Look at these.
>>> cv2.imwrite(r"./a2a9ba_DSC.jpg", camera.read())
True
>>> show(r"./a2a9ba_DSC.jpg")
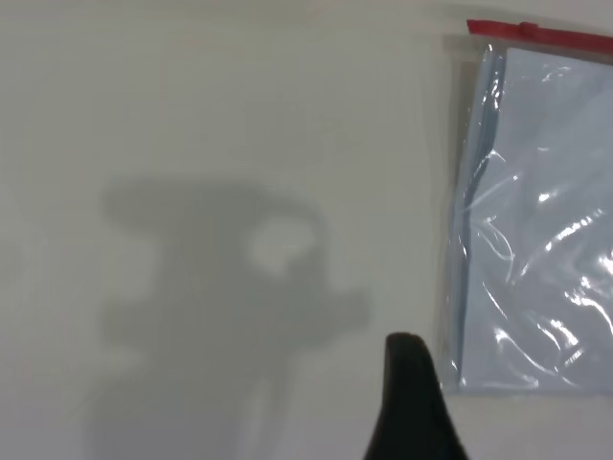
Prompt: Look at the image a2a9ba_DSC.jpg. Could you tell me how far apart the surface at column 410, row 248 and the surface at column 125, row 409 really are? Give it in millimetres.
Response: 201 millimeters

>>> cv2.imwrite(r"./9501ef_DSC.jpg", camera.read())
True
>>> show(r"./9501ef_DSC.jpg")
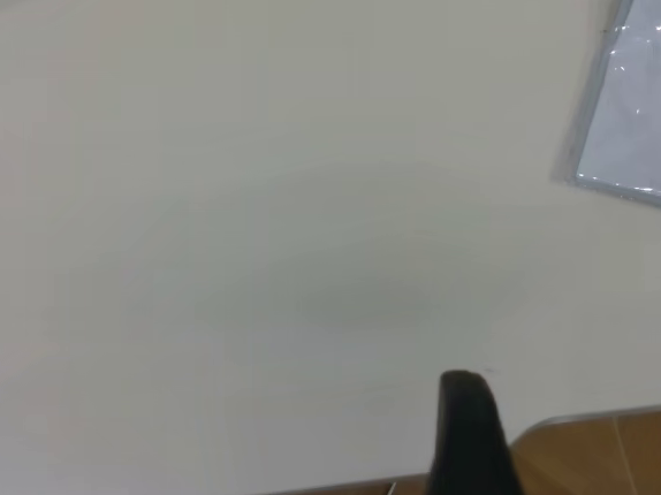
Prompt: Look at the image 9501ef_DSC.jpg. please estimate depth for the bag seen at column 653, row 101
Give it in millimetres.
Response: 547 millimeters

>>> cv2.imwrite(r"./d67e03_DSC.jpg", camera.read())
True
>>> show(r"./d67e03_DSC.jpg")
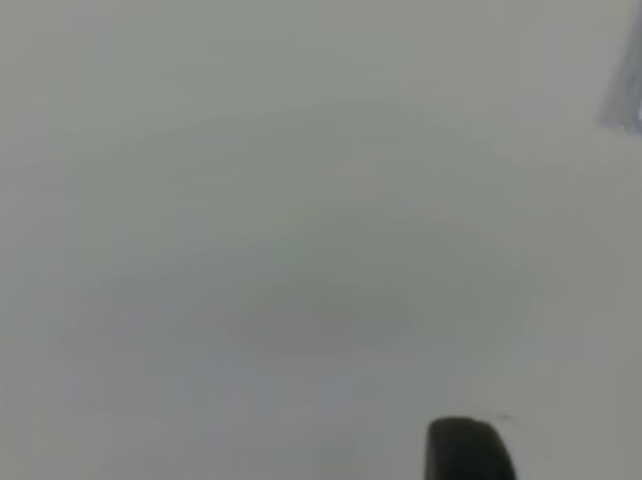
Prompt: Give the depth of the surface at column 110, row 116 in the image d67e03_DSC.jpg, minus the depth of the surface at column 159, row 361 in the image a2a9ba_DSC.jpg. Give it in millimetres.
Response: 192 millimeters

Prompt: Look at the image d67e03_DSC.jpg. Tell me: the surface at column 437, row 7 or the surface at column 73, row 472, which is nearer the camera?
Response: The surface at column 73, row 472

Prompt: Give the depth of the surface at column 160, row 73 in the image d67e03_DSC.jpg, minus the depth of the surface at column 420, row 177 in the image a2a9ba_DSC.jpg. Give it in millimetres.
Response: 177 millimeters

